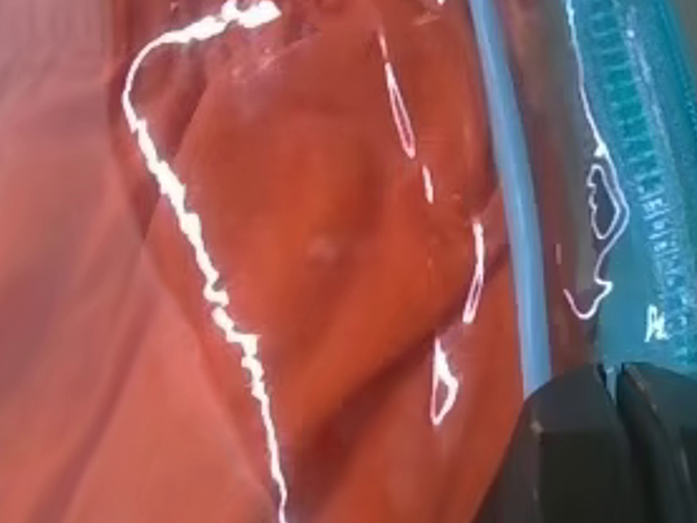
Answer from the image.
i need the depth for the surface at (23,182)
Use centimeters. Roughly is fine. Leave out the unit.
16

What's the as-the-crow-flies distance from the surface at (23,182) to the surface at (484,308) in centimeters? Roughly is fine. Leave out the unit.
8

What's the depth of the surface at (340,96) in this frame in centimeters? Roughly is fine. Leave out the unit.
13

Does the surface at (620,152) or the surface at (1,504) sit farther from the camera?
surface at (1,504)

